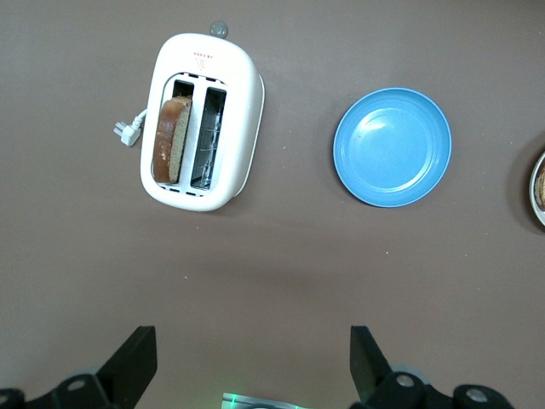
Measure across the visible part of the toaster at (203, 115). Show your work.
True size: about 21.6 cm
Edge pixels: (188, 208), (216, 36)
Apparent size = sqrt((216 - 188)^2 + (208 - 36)^2) = 174 px
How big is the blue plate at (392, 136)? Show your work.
True size: about 19.5 cm
Edge pixels: (392, 89), (392, 206)
Apparent size = 206 - 89 = 117 px
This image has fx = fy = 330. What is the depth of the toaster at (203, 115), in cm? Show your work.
Distance from the camera = focal length * true size / apparent size = 330 * 21.6 / 174 = 41.0 cm
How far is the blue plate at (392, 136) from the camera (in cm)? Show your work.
Distance from the camera = focal length * true size / apparent size = 330 * 19.5 / 117 = 55.0 cm
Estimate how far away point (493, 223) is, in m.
0.594
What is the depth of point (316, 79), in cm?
55.4
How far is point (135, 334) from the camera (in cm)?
14.0
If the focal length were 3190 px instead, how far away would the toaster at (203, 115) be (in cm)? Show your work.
Distance from the camera = focal length * true size / apparent size = 3190 * 21.6 / 174 = 396.0 cm
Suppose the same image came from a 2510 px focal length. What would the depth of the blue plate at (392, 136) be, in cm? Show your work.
Distance from the camera = focal length * true size / apparent size = 2510 * 19.5 / 117 = 418.3 cm
